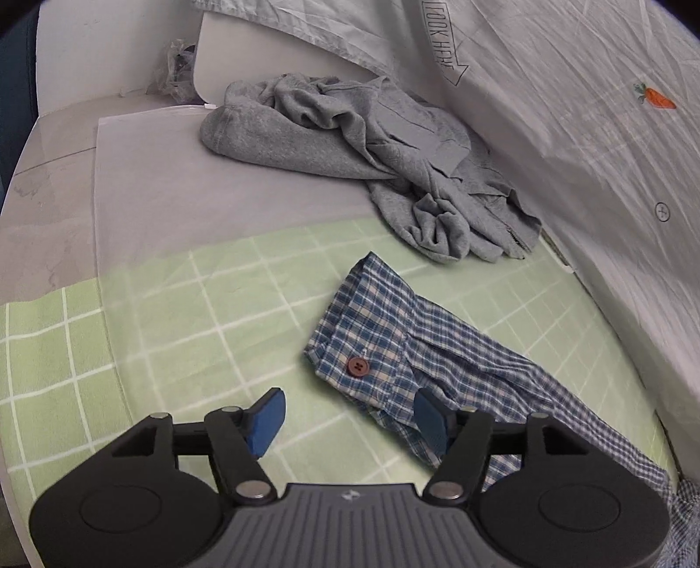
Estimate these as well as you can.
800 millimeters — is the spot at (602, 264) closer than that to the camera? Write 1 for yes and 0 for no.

1

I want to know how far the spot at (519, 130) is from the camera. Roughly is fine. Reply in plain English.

The depth is 377 millimeters.

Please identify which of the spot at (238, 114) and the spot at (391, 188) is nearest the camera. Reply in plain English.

It looks like the spot at (238, 114) is nearer.

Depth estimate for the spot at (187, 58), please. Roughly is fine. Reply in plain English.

About 267 millimeters.

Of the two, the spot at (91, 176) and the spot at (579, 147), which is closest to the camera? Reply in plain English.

The nearer one is the spot at (91, 176).

